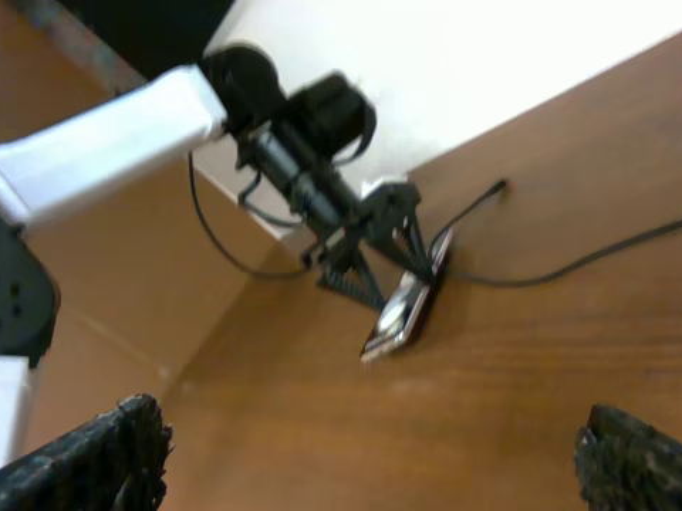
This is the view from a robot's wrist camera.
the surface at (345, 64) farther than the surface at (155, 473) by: 61.3 cm
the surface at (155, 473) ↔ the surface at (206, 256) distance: 100.6 cm
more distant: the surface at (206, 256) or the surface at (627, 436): the surface at (206, 256)
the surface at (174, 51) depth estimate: 85.5 cm
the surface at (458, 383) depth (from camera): 34.5 cm
